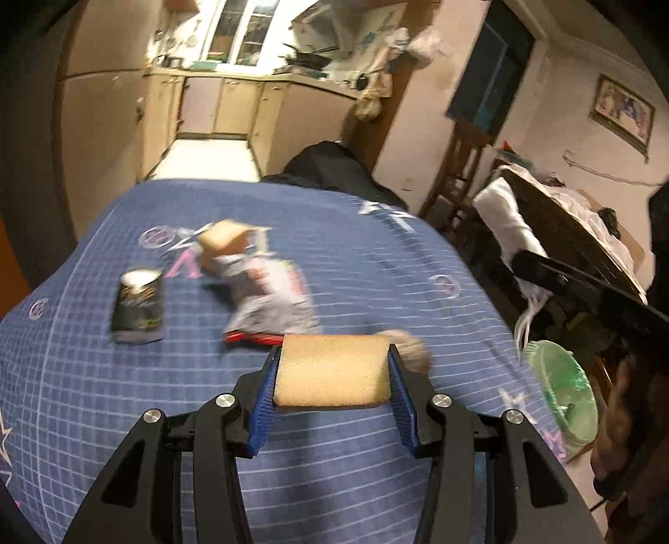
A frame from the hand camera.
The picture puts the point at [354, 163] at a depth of 135.1 centimeters.
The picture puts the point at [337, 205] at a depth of 44.1 centimeters.
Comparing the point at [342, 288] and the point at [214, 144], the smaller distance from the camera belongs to the point at [342, 288].
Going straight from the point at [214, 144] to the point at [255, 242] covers 265.0 centimeters.
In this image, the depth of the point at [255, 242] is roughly 30.7 centimeters.
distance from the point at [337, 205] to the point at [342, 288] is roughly 20.7 centimeters
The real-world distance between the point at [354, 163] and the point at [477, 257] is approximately 117.6 centimeters.
